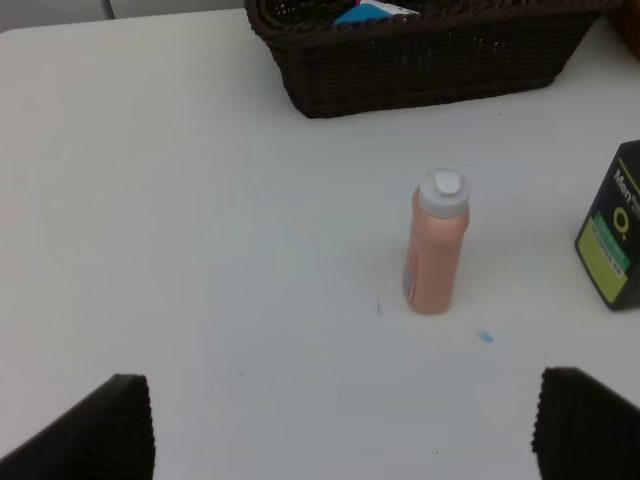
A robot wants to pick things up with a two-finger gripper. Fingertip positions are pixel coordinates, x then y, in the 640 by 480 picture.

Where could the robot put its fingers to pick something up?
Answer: [[384, 232], [495, 205]]

